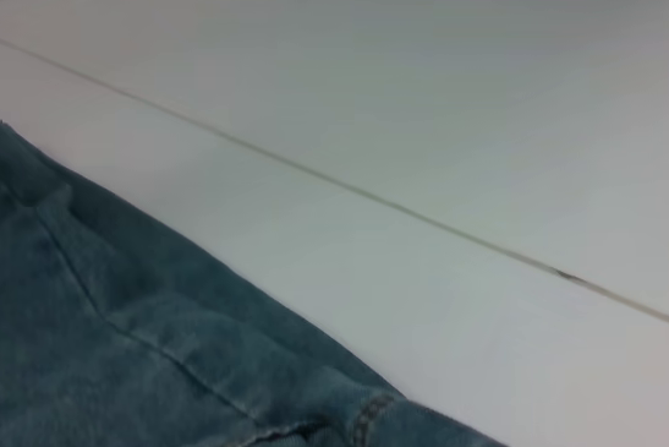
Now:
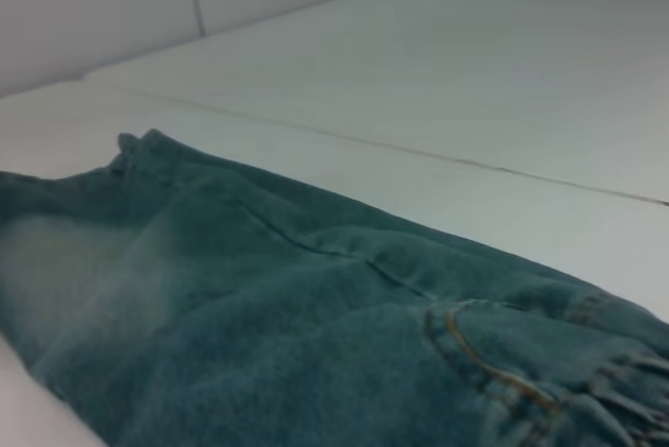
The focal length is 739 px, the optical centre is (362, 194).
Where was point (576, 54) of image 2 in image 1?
[496, 31]
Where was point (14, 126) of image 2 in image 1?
out of view
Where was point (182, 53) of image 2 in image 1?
out of view
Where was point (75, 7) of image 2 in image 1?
out of view
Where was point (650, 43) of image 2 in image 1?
[574, 21]
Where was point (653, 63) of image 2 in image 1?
[574, 52]
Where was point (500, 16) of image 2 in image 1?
out of view
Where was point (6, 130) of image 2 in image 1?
out of view
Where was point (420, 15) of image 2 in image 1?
out of view
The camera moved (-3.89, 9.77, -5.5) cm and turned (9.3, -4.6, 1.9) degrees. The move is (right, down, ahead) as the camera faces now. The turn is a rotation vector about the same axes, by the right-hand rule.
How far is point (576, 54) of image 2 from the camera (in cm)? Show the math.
Same point in image 1: (496, 31)
Lens distortion: small
Corrected for the turn = (496, 31) rotated by (-9.3, 4.6, -1.9) degrees = (551, 146)
Parallax in y = 146 - 54 = 92 px
Pixels from centre = 146 - 194 = -48 px
Depth = (focal length · move down - pixels from centre · move ahead) / parallax = (739 · 9.77 - (-48) · (-5.5)) / 92 = (7220.03 - 264) / 92 = 6956.03 / 92 = 75.6 cm
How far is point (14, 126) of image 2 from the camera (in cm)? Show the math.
Same point in image 1: out of view, so can't triangulate
Depth ≈ 70.4 cm
